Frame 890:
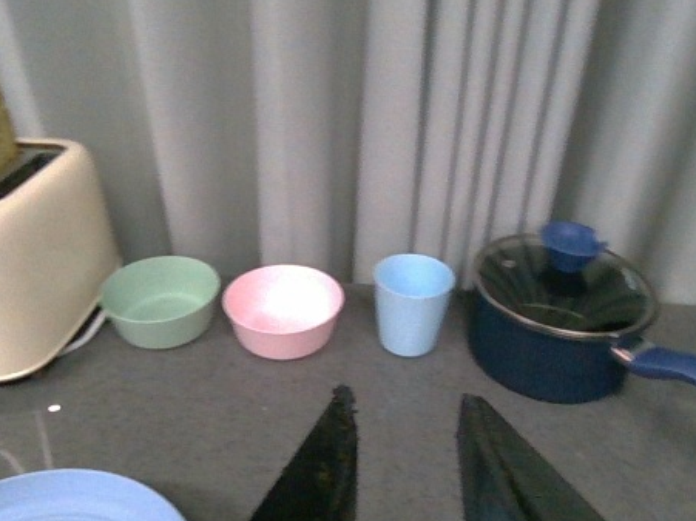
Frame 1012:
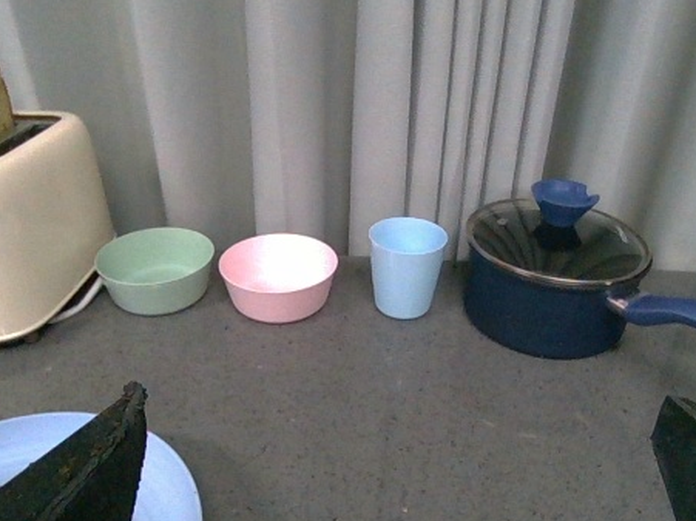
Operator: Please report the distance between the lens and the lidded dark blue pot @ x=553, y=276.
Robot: 51.0 cm.
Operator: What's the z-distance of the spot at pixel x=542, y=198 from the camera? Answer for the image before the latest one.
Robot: 63.7 cm.
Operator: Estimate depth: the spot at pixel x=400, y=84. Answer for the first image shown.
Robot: 57.0 cm.
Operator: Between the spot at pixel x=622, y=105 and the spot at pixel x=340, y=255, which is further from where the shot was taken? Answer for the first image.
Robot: The spot at pixel x=340, y=255.
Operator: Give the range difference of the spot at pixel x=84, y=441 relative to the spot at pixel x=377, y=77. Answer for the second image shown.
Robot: -51.7 cm.
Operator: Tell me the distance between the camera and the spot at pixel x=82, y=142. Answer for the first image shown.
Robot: 65.4 cm.
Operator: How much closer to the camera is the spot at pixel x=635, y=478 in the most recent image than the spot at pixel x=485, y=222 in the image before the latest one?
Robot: 22.4 cm.
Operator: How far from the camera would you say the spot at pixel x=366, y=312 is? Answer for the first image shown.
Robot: 65.9 cm.
